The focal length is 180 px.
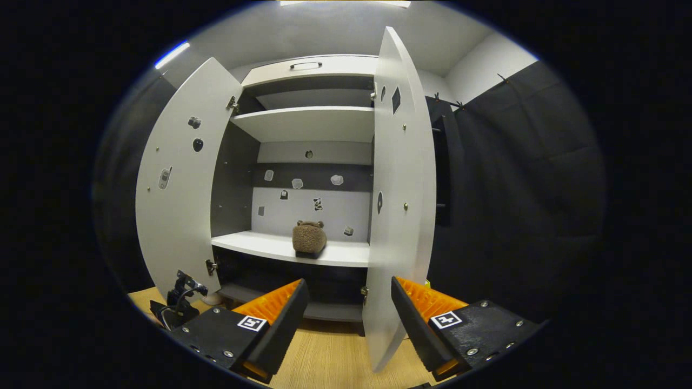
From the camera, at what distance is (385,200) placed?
10.28 inches

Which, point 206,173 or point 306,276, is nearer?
point 206,173

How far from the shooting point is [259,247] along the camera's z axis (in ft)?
1.389

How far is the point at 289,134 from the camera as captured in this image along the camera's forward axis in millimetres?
622

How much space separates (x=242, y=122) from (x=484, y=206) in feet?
3.936

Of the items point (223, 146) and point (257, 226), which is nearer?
point (223, 146)

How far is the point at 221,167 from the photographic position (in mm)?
459

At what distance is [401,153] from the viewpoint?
18.4 cm

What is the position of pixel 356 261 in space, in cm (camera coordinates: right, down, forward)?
(2.2, 17.0, 38.5)

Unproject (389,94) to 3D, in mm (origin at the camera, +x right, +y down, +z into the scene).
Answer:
(69, -193, 229)

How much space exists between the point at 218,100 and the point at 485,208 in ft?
4.184

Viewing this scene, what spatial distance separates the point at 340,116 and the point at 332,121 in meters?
0.043

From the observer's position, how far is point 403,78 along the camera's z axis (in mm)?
152

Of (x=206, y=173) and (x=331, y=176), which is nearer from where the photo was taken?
(x=206, y=173)

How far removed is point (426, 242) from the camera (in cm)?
12.9

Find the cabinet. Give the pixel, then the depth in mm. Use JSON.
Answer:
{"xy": [308, 124], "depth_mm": 549}

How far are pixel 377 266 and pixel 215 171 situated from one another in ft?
1.793

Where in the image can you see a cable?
[185, 292]

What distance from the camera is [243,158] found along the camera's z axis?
1.922 feet
